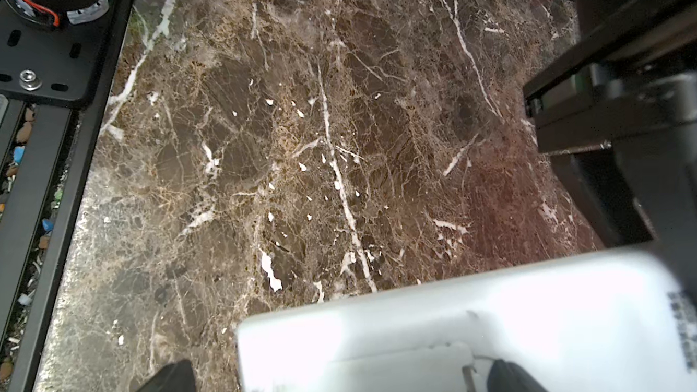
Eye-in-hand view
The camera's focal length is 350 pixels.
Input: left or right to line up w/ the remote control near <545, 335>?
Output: Right.
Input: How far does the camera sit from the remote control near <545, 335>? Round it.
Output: 9 centimeters.
